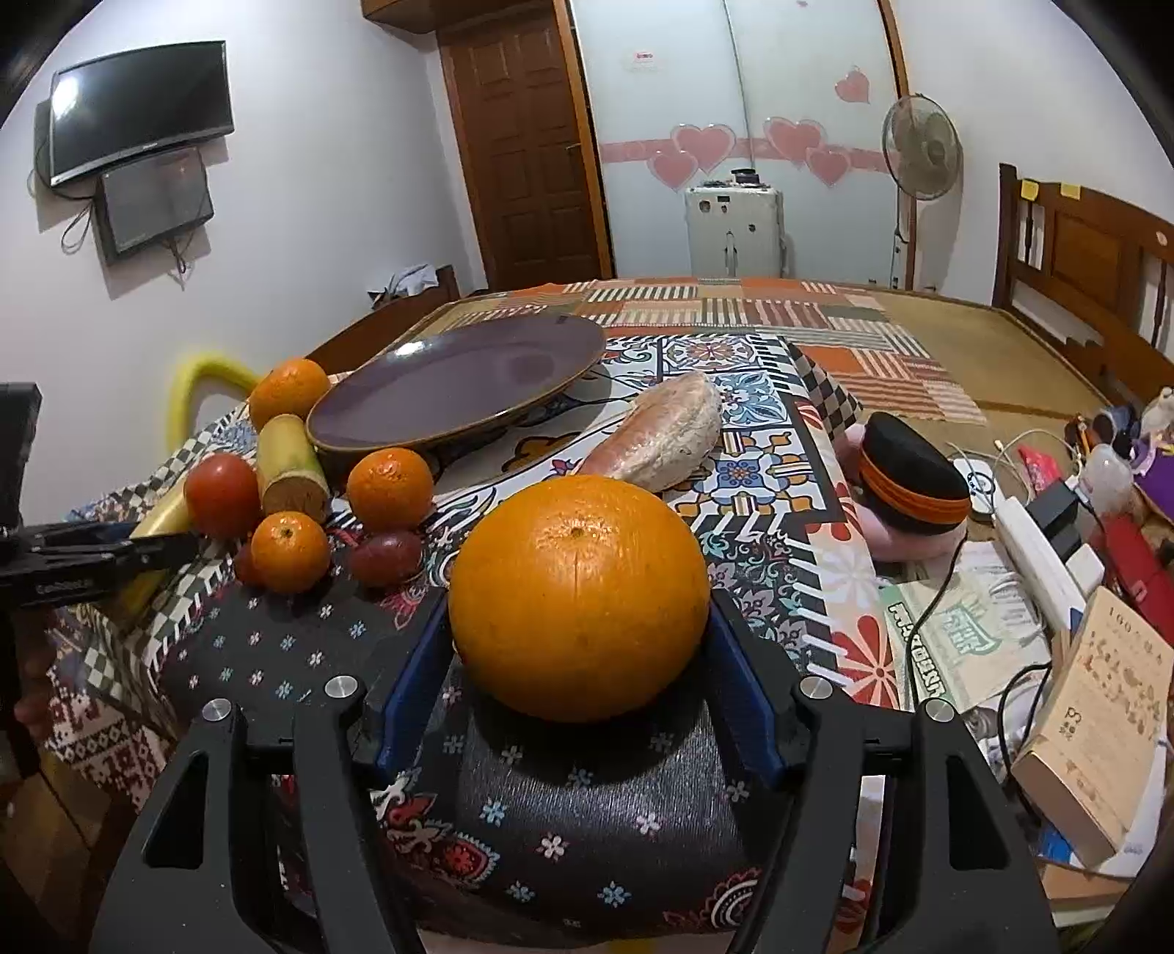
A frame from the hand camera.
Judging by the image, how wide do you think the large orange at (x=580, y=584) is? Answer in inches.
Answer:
2 inches
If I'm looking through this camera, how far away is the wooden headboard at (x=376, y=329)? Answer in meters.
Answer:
1.06 meters
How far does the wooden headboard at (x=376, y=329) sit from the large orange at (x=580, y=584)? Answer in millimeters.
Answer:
1181 millimeters
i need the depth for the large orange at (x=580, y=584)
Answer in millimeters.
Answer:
86 millimeters
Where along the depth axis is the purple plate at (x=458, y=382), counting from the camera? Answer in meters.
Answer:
0.28 meters
